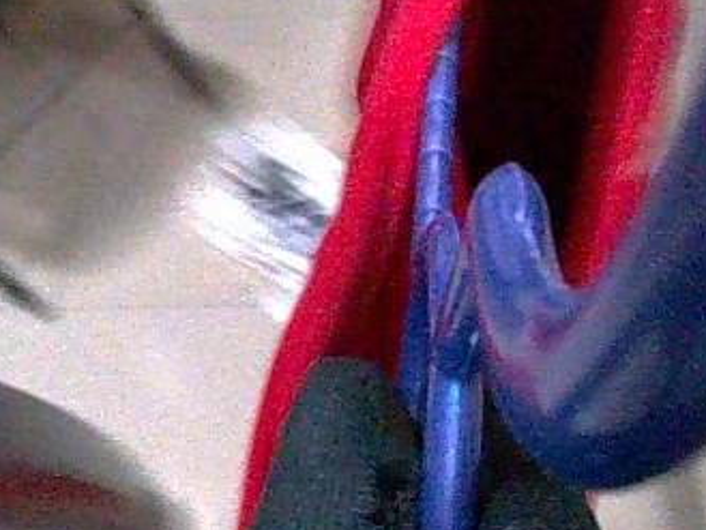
From this vantage point, how far off is the point at (340, 303), in millimeters?
Estimated at 108 mm.

What's the camera depth reading for the point at (430, 239), in millimeters?
Roughly 90 mm.

Depth estimate for the point at (580, 395), please. [millimeters]
61 mm.

Check whether the point at (406, 425) lies at a greater depth than the point at (344, 335).
No.

Give me the direct distance from the point at (490, 462) to the point at (430, 239). [millimeters]
Estimated: 27 mm.

If I'm looking through this camera, how far away is the point at (490, 462), in millimeters?
Maybe 71 mm.

Give the depth of the point at (483, 501) relative to the camera. [millimeters]
That's 69 mm.

